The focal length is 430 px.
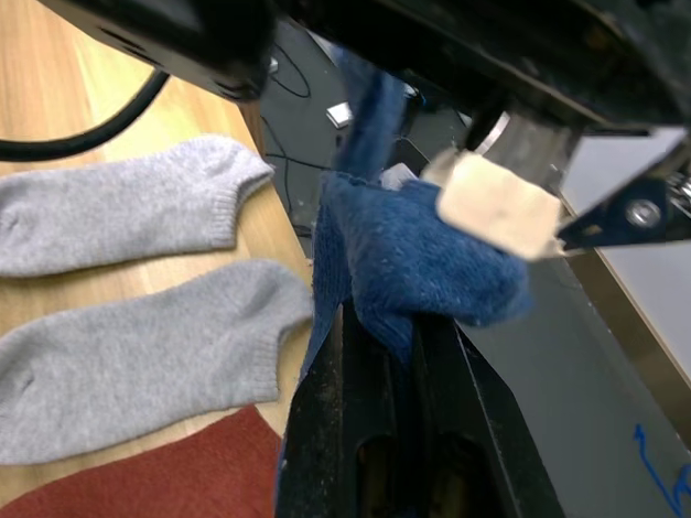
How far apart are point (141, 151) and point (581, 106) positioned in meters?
0.307

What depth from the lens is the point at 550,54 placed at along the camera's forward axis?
0.064 meters

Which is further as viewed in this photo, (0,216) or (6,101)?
(6,101)

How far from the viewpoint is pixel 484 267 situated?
2.91 inches

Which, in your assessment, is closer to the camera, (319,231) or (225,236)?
(319,231)

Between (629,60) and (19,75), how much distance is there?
411 millimetres

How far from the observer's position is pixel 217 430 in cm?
23.6

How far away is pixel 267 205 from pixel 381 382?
0.828 feet

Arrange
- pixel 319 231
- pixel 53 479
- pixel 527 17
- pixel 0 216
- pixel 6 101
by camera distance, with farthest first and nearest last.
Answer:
pixel 6 101 > pixel 0 216 > pixel 53 479 > pixel 319 231 > pixel 527 17

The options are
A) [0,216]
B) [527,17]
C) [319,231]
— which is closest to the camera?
[527,17]

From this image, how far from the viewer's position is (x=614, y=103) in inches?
2.65

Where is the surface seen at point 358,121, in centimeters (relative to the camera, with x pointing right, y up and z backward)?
(0.4, 4.1, -12.9)

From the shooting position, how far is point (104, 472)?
8.73 inches

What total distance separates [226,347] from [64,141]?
0.148 m

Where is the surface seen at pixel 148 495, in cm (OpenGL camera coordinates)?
(-10.2, -12.3, -22.2)

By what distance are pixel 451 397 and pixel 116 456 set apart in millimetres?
232

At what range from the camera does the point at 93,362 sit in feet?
0.787

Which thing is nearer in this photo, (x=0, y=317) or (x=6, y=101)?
(x=0, y=317)

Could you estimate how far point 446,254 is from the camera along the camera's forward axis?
73 mm

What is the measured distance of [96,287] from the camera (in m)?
0.265

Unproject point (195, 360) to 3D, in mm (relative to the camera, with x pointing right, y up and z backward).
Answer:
(-86, -59, -249)

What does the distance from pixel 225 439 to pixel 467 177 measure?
215 millimetres

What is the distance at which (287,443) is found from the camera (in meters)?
0.061
